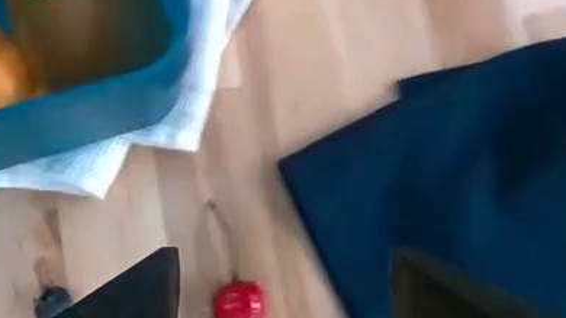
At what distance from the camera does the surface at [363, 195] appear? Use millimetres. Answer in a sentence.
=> That's 196 millimeters.
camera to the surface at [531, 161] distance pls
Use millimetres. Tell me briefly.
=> Maybe 199 millimeters.
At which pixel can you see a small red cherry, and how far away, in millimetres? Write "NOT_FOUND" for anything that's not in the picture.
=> [240, 307], 177 millimeters
